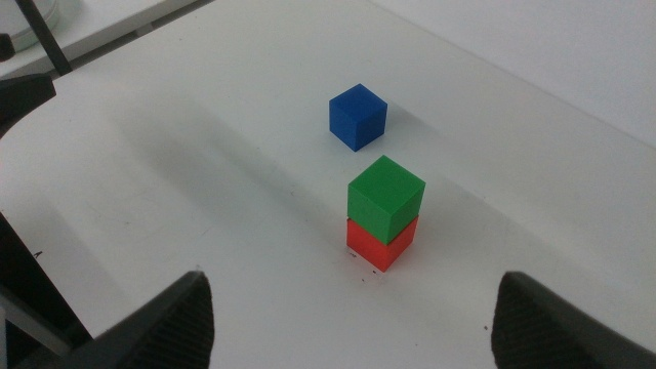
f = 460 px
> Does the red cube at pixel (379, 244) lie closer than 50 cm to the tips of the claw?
Yes
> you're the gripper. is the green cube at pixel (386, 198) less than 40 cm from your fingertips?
Yes
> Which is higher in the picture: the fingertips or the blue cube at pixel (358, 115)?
The blue cube at pixel (358, 115)
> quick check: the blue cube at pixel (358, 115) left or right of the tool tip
right
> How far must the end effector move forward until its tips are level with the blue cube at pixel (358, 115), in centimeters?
44.0
